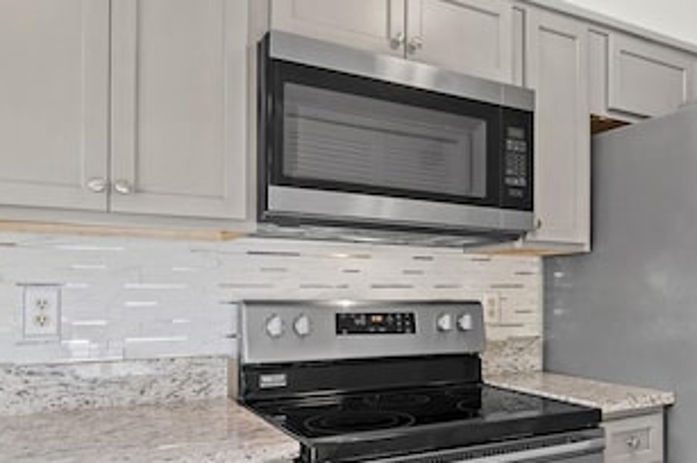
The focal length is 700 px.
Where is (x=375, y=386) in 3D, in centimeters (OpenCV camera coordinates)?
(9, 48, 215)

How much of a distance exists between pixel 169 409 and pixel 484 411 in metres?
0.82

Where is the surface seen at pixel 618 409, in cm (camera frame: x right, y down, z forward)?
(76, 50, 185)

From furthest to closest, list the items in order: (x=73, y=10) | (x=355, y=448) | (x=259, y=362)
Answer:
(x=259, y=362)
(x=73, y=10)
(x=355, y=448)

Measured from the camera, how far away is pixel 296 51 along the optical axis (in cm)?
185

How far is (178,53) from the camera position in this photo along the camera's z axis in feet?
5.95

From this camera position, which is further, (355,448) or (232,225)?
(232,225)

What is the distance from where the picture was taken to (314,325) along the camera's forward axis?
2.11 meters

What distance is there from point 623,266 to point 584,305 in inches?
9.3

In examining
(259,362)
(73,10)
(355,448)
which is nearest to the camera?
(355,448)

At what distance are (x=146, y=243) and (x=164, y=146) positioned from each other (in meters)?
0.37

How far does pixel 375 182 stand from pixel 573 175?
762 mm

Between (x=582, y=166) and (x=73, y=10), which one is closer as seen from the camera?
(x=73, y=10)

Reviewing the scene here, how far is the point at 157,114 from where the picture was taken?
5.86ft

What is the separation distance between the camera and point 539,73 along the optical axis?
2.24 m

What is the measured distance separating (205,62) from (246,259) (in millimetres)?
583

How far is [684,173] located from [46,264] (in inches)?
69.2

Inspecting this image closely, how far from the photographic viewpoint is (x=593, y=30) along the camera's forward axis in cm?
236

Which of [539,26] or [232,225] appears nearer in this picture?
[232,225]

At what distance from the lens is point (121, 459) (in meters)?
1.37

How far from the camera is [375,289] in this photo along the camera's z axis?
2.31 m

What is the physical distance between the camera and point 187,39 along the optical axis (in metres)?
1.82

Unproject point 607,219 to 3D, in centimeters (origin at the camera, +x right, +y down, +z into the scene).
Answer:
(87, -5, 227)
